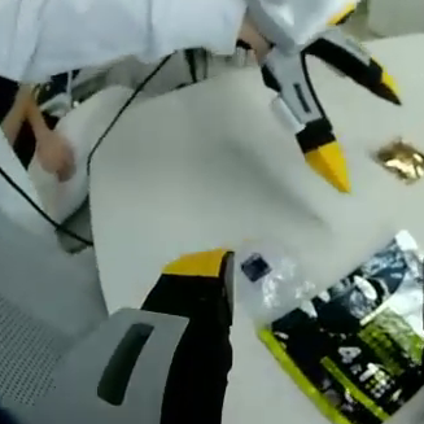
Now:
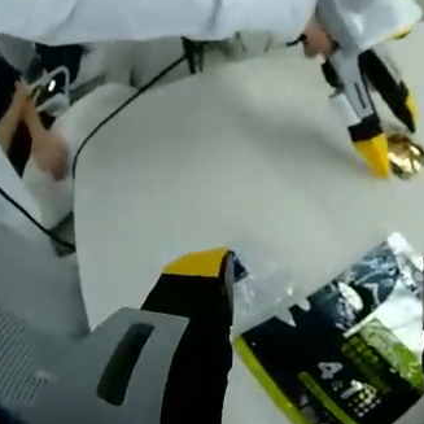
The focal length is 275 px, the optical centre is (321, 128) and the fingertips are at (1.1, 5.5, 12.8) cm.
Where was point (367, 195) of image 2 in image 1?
[376, 198]
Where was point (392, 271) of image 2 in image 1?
[400, 266]
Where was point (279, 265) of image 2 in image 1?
[298, 260]
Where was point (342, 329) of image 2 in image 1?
[359, 318]
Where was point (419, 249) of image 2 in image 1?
out of view
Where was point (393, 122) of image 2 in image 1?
[397, 131]
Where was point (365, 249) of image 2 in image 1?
[376, 246]
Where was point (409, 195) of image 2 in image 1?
[413, 198]
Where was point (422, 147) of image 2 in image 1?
out of view
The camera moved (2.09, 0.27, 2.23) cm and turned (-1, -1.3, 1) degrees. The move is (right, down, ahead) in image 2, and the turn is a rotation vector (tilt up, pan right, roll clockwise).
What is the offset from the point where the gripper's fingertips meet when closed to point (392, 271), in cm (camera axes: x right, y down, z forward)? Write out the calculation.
In image 1: (400, 266)
Lens distortion: too large to triangulate
Depth by eye ≈ 19.2 cm
Right of the camera ≈ 5.6 cm
Down from the camera ≈ 11.4 cm
From the fingertips = (right, down, depth) - fingertips = (5.6, 11.4, 19.2) - (1.1, 5.5, 12.8) = (4.5, 5.9, 6.4) cm
If I closed now, would that point be between the fingertips? no
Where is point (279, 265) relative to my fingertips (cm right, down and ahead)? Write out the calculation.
In image 1: (298, 260)
Lens distortion: too large to triangulate
Depth by eye ≈ 19.8 cm
Right of the camera ≈ -3.4 cm
Down from the camera ≈ 10.9 cm
From the fingertips = (right, down, depth) - fingertips = (-3.4, 10.9, 19.8) - (1.1, 5.5, 12.8) = (-4.5, 5.4, 7.0) cm
If I closed now, would that point be between the fingertips? no
